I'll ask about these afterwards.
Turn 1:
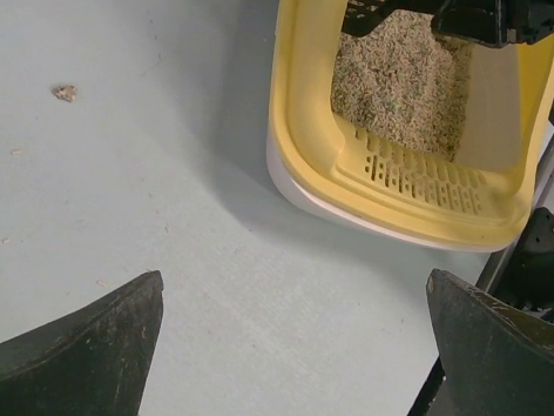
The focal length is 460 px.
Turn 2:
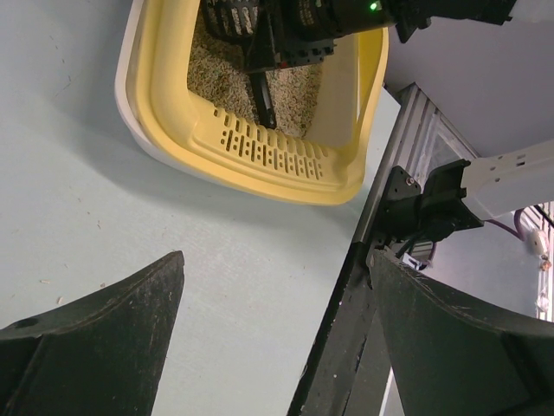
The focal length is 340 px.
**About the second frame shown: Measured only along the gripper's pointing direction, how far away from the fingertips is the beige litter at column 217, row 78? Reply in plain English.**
Moving straight along its axis, the tool tip reaches the level of the beige litter at column 217, row 78 after 29.8 cm.

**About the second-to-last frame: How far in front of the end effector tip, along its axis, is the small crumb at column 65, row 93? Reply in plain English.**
Moving straight along its axis, the tool tip reaches the level of the small crumb at column 65, row 93 after 22.7 cm.

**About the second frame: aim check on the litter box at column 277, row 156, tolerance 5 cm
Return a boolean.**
false

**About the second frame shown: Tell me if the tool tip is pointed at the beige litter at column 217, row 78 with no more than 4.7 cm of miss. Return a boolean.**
false

